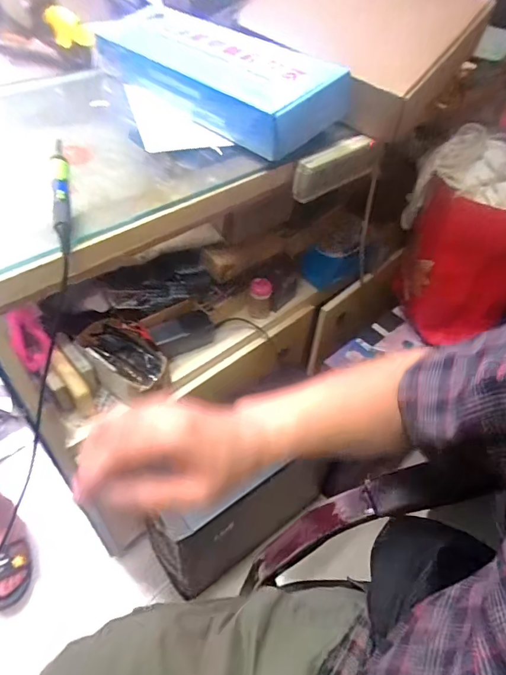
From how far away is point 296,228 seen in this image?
989 millimetres

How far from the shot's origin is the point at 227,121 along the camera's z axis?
2.180ft

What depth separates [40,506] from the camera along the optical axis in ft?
3.72

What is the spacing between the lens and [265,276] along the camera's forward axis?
90.8 cm

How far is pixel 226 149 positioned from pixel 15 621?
1116mm

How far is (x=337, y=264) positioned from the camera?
3.220ft

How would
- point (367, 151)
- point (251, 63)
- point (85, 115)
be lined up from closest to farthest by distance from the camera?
point (367, 151) < point (251, 63) < point (85, 115)

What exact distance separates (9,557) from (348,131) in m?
1.17

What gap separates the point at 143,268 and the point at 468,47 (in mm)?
662

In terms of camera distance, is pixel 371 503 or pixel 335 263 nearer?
pixel 371 503

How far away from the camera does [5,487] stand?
1.20 metres

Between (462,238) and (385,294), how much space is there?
0.981 feet

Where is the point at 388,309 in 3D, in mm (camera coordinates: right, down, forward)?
(345, -70, 1103)

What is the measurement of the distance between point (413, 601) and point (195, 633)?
0.23 m

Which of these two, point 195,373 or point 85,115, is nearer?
point 195,373

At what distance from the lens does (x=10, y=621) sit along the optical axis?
0.99m

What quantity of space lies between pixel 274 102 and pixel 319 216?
0.971 feet

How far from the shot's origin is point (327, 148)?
0.66 m

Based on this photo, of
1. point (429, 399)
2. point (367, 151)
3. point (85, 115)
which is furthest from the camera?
point (85, 115)

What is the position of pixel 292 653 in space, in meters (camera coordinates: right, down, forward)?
(0.041, 0.327, 0.448)

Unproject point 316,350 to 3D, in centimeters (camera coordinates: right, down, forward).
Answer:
(15.1, 3.2, 102.7)

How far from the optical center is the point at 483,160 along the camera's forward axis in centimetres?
82.3
